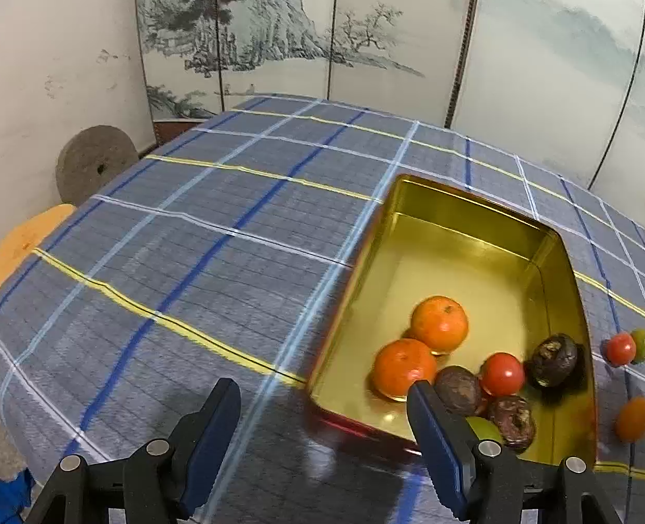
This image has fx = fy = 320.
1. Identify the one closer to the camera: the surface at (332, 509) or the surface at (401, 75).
surface at (332, 509)
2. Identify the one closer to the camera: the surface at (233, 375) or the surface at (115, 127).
surface at (233, 375)
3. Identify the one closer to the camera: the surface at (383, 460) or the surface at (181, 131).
surface at (383, 460)
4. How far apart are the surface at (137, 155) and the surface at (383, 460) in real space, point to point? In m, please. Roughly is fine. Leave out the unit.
1.71
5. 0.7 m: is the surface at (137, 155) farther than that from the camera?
Yes
